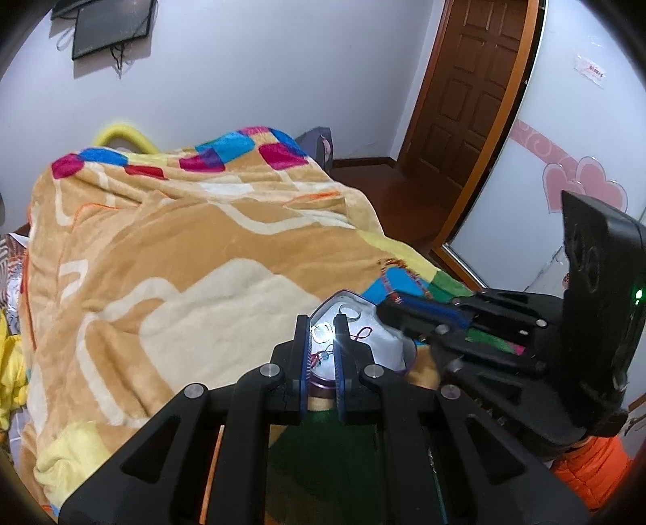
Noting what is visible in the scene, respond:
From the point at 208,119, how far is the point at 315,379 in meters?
1.356

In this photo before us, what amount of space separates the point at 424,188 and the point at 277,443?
6.812 ft

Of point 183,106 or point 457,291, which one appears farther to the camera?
point 183,106

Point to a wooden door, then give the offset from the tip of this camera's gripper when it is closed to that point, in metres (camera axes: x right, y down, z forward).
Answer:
(468, 93), offset (1.020, -1.211, 1.104)

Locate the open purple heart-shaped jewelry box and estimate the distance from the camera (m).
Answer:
(387,343), 0.202 m

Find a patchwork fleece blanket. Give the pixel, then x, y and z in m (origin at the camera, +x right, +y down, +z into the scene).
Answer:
[170,259], at (-0.167, -0.001, 0.234)

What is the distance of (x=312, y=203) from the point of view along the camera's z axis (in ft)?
1.507

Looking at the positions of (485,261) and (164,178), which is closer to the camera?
(164,178)

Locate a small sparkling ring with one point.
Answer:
(321, 330)

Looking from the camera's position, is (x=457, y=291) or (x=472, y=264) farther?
(x=472, y=264)

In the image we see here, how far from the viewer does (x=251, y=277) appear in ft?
0.860

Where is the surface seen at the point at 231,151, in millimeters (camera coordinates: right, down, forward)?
(-244, -290, 585)

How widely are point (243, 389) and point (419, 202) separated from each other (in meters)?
1.890

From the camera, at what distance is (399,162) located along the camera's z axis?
2019mm

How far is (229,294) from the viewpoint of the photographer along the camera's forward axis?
24.3 centimetres

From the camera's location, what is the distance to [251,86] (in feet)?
3.440

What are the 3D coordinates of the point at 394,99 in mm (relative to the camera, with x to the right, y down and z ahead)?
(564, -1272, 1619)

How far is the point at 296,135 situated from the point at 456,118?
1160 mm

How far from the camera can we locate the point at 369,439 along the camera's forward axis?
0.515 ft

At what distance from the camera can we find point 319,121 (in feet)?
4.791

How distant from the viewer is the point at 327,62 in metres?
1.144
